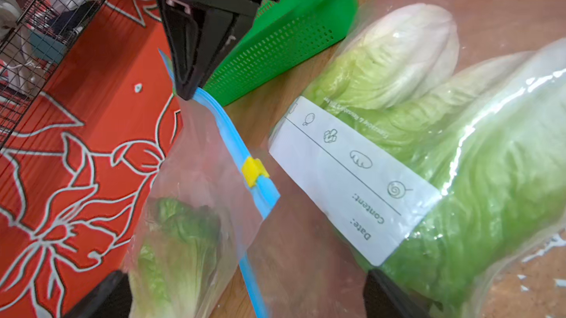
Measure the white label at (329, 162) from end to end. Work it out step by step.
True size ≈ 12.0 cm
Edges: (281, 120), (409, 231)
Apparent size = √((409 − 281)² + (231 − 120)²) = 169 px
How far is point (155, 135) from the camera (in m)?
0.606
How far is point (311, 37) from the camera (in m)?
0.378
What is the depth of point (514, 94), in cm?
14.6
